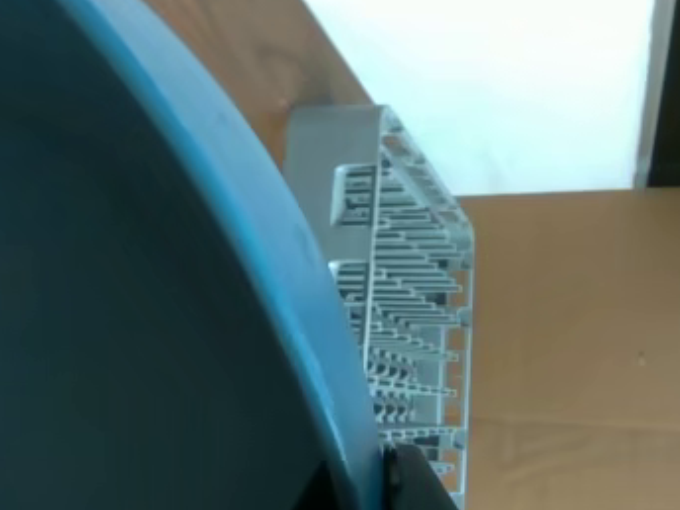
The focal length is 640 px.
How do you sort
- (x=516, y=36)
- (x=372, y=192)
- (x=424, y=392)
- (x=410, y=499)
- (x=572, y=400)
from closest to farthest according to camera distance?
(x=410, y=499) → (x=372, y=192) → (x=516, y=36) → (x=424, y=392) → (x=572, y=400)

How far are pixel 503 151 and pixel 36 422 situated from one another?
956 mm

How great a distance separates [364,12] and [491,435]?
74.6 cm

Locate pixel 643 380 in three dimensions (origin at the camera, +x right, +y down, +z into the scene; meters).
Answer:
(0.504, 0.208, 1.044)

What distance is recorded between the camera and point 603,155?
3.315ft

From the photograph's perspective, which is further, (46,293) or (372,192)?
(372,192)

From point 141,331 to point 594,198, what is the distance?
3.782 feet

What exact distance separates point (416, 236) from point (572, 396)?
461 mm

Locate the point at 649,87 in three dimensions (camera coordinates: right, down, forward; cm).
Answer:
(40.3, -21.8, 81.4)

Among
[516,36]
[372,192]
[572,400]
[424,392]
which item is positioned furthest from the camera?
[572,400]

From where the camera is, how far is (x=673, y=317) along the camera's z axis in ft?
3.453

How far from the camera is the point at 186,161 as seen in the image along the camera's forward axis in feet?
0.214

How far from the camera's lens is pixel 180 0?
0.489 m

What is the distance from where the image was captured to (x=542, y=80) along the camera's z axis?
808mm

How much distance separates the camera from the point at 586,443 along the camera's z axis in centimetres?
104.9

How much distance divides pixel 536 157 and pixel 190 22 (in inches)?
27.10

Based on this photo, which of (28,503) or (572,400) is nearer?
(28,503)

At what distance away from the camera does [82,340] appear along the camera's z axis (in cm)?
13.2

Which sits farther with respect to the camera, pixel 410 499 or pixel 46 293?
pixel 46 293

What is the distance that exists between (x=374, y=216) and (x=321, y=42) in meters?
0.245

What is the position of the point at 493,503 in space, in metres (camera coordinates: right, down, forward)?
(0.259, 0.418, 1.074)

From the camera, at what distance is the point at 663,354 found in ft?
3.425

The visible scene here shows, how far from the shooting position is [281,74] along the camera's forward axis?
0.638 metres
